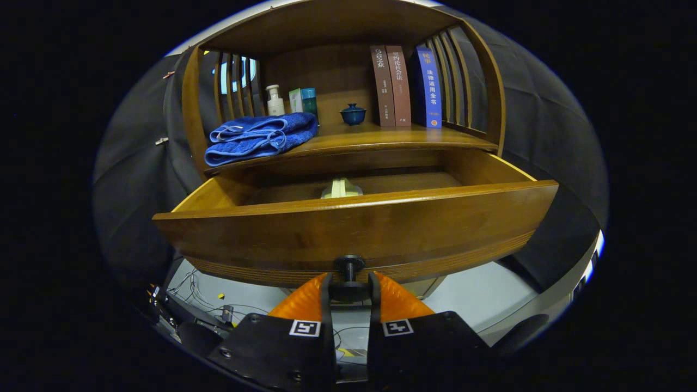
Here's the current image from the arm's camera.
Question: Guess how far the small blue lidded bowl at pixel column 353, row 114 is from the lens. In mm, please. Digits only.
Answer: 392

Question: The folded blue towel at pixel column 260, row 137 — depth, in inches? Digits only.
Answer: 8.9

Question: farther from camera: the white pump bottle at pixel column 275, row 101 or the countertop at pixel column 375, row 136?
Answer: white pump bottle

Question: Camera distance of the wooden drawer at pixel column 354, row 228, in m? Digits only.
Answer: 0.134

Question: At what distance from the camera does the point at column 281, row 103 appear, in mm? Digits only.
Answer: 384

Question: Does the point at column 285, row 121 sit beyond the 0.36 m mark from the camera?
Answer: No

